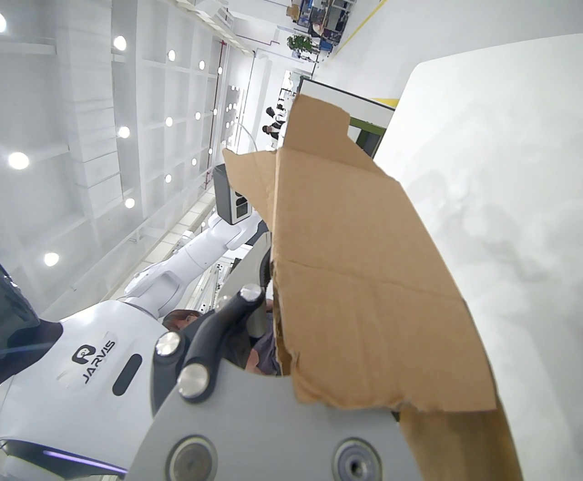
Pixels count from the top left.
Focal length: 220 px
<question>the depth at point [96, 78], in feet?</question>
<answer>~11.5 feet.</answer>
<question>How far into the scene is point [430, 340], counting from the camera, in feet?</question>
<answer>~0.2 feet.</answer>
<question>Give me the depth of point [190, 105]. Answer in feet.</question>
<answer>~20.0 feet.</answer>
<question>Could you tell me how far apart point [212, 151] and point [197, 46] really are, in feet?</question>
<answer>~9.6 feet.</answer>
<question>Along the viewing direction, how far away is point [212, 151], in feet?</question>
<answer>~24.5 feet.</answer>
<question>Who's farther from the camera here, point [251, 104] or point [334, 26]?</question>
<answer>Point [251, 104].</answer>
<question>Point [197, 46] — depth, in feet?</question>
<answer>~18.2 feet.</answer>
